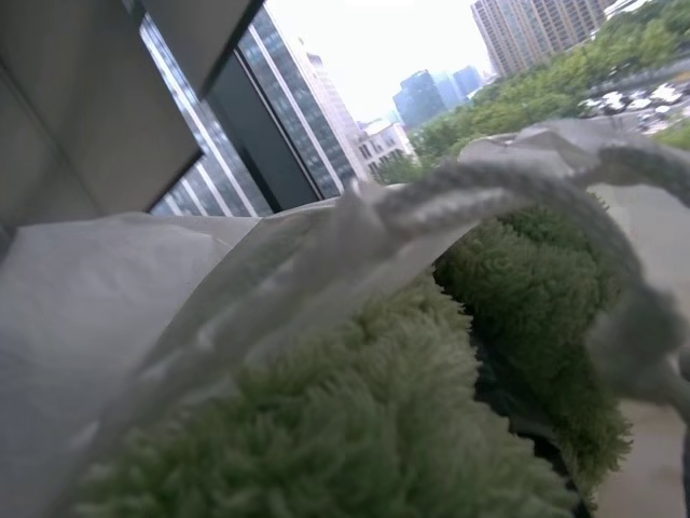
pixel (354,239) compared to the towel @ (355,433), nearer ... the towel @ (355,433)
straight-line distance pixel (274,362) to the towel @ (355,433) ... 18 mm
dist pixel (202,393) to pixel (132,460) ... 14 mm
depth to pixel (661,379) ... 93 mm
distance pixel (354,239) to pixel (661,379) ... 76 mm
